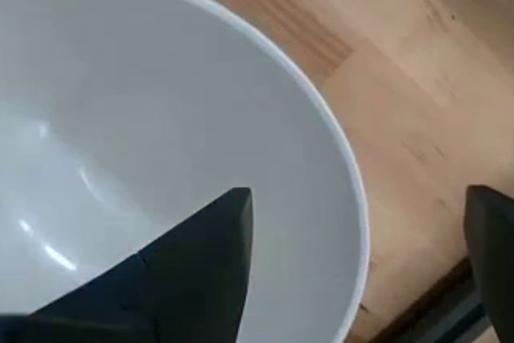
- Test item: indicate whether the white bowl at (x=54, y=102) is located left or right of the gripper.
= left
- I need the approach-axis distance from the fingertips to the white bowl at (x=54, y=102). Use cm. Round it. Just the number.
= 8
